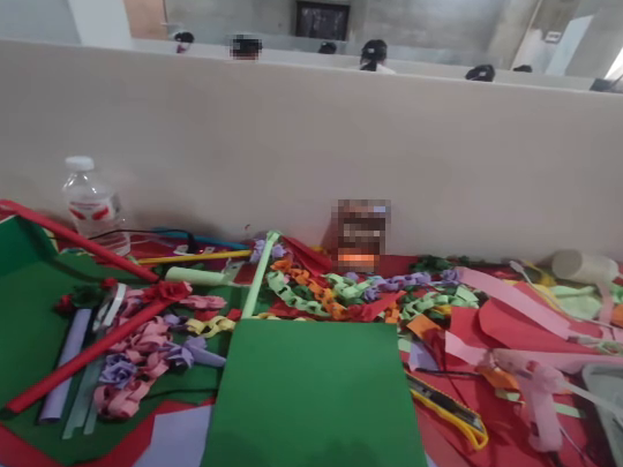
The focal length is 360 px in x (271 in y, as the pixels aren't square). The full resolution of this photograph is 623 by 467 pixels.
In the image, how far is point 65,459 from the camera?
34.7cm

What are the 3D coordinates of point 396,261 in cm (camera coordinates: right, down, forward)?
(16.3, 6.8, 66.7)

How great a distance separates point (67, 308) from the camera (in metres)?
0.496

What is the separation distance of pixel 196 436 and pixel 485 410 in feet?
1.028

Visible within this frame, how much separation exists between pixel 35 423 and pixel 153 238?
418 millimetres

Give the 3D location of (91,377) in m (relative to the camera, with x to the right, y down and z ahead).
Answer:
(-0.245, 0.214, 0.428)

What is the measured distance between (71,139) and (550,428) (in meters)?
0.914

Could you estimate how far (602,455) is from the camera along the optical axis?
35.7 centimetres

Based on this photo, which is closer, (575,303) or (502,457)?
(502,457)

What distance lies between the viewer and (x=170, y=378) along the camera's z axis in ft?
1.397

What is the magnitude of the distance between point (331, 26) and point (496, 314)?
21.843 ft

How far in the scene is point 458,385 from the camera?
1.404 feet

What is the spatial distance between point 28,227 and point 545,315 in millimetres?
794

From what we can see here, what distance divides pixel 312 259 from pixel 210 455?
341 millimetres

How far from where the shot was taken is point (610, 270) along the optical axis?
60.1 centimetres

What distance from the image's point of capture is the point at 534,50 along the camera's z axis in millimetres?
4772

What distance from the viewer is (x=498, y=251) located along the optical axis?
0.672 m

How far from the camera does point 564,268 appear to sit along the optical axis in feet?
2.077

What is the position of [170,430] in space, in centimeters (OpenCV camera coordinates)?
(-13.9, 26.1, 37.7)
